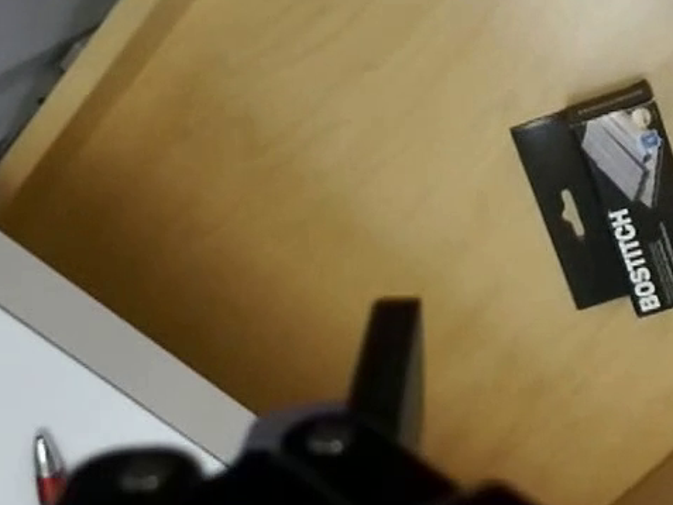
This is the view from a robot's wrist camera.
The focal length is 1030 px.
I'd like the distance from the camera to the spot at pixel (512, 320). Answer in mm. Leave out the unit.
555
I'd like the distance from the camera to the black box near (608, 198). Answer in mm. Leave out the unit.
493
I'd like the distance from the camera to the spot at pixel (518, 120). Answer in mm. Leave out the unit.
506
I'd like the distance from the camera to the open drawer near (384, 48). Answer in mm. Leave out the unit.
503
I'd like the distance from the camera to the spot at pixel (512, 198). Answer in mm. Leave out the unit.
524
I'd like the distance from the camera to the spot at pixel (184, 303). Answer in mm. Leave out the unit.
583
